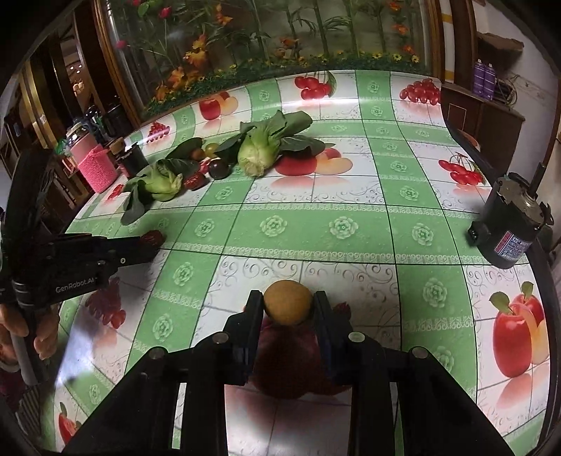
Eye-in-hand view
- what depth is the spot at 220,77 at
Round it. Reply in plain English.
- Maybe 88 centimetres.
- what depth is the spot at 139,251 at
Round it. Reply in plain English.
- Maybe 17 centimetres.
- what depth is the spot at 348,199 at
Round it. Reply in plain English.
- Maybe 19 centimetres.
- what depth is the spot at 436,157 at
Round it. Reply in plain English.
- Maybe 21 centimetres.
